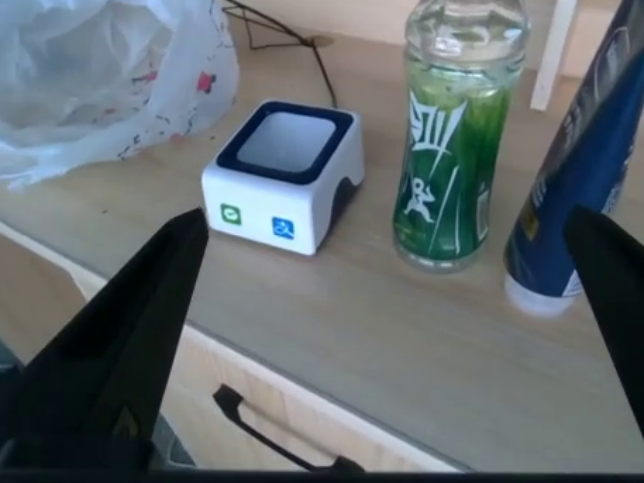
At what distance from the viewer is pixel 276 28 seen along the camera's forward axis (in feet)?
2.388

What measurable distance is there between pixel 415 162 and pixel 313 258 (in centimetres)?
12.7

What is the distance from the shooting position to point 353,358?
1.012ft

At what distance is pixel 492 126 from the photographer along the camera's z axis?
0.255 metres

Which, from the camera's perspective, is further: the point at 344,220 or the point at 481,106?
the point at 344,220

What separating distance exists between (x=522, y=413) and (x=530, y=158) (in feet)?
0.870

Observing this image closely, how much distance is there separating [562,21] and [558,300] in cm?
30.6

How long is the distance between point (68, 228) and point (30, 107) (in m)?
0.233

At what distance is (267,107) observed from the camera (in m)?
0.402

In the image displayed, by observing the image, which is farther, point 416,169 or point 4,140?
point 4,140

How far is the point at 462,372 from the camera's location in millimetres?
292

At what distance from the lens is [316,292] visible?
1.145 ft

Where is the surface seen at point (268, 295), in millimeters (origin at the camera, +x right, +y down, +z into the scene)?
(-40, 41, 353)

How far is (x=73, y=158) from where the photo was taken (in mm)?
394

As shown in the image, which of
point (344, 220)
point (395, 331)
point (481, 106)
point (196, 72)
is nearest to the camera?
point (481, 106)

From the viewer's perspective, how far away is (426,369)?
0.972 ft

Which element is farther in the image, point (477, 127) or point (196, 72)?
point (196, 72)

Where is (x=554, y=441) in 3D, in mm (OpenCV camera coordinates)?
(135, 117, 258)

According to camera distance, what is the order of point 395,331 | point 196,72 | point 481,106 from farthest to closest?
point 196,72 > point 395,331 > point 481,106

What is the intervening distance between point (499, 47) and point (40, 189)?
44.7 cm

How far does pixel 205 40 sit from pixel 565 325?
1.471 ft

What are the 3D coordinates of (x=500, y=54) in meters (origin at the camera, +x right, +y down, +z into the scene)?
(0.089, -0.093, 0.221)

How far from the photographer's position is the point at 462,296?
1.087 ft
